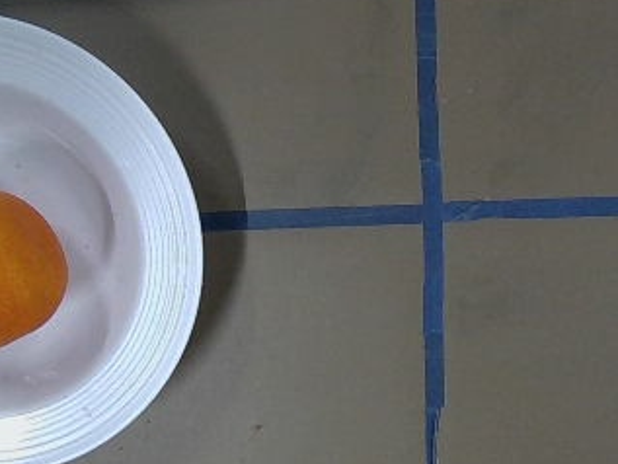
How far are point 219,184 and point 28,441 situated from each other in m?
0.16

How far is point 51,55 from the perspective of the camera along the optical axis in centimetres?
42.3

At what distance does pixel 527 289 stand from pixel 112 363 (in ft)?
0.69

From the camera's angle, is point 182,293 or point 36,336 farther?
point 36,336

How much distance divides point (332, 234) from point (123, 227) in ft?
0.34

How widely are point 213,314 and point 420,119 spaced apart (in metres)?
0.14

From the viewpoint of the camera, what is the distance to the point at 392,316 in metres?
0.46

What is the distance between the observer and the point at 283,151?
0.46m

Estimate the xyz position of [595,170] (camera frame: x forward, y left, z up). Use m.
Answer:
(0.445, -0.143, 0.031)

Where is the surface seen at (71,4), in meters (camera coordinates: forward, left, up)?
(0.453, 0.116, 0.111)

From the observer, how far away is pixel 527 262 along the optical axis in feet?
1.49

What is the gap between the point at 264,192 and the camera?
1.502 feet

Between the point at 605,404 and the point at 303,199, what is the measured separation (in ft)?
0.62

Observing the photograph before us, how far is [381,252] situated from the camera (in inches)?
18.02

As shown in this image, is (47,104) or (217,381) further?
(217,381)

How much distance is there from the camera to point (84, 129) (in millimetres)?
432

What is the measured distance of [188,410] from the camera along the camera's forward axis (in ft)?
1.56

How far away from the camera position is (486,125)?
44.6cm

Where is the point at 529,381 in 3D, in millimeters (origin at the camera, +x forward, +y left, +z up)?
(461, -114, -77)

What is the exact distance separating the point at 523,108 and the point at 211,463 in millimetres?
243
